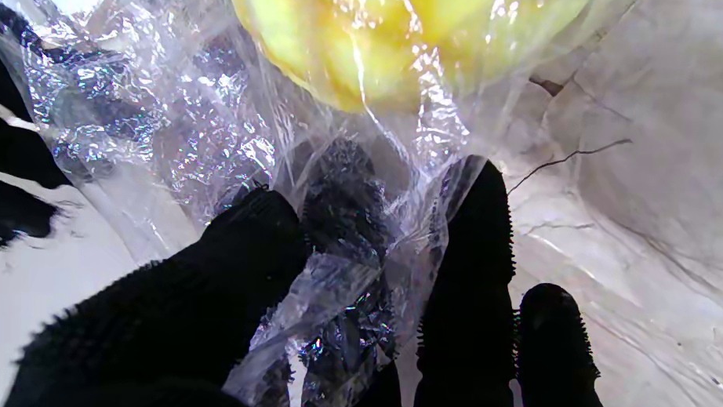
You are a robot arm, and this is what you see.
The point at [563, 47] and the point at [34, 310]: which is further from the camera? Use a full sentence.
Of the point at [563, 47] and the point at [34, 310], the more remote from the camera is the point at [34, 310].
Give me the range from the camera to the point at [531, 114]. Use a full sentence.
In this image, the depth of the point at [531, 114] is roughly 0.201m.
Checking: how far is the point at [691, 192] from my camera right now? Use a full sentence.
Seen from the camera, the point at [691, 192] lies at a depth of 0.150m.
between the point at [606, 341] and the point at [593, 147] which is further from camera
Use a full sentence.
For the point at [606, 341] versus the point at [593, 147], the deeper object is the point at [606, 341].
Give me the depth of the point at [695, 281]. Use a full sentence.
Seen from the camera, the point at [695, 281] lies at a depth of 0.175m.
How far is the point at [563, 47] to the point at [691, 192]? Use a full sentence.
The point at [563, 47] and the point at [691, 192] sit about 0.069m from each other.
